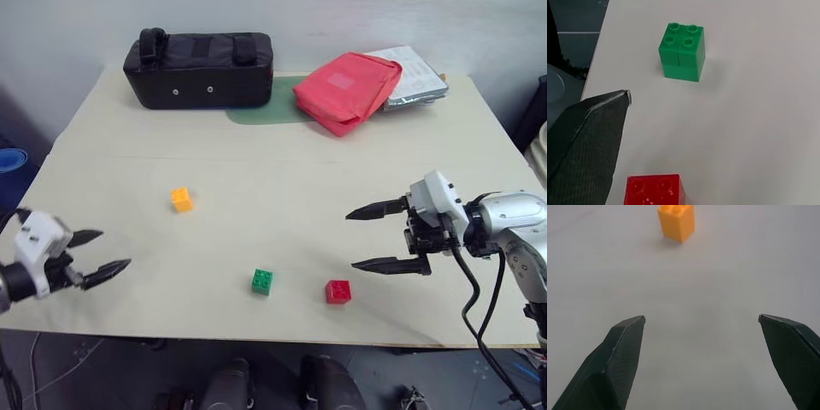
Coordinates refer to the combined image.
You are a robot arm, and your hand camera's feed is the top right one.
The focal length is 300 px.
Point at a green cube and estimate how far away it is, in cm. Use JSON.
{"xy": [682, 52], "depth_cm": 23.5}
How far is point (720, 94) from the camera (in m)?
0.253
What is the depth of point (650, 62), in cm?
27.7
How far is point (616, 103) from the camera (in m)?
0.092
